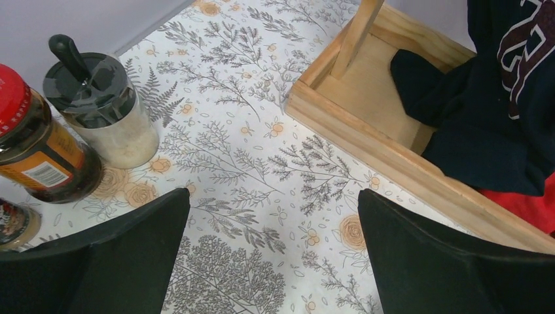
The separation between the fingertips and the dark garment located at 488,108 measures 281 mm.
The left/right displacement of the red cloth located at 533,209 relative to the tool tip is 303 mm right.
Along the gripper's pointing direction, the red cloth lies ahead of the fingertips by 87 mm.
